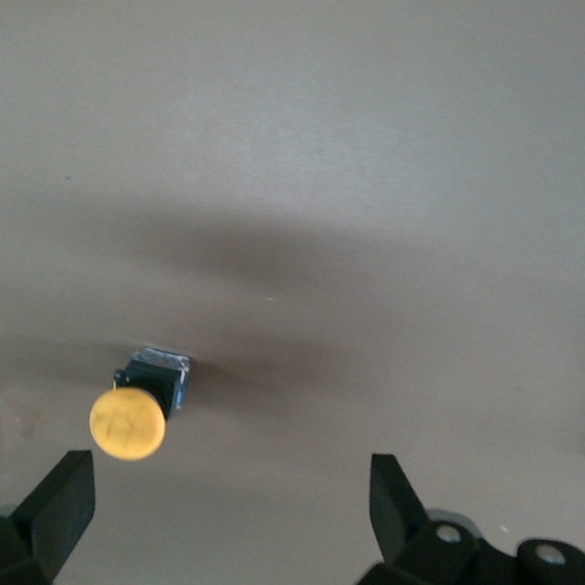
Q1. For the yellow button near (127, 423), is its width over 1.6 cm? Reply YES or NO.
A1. YES.

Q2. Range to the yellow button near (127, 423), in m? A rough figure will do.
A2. About 0.24 m from the camera.

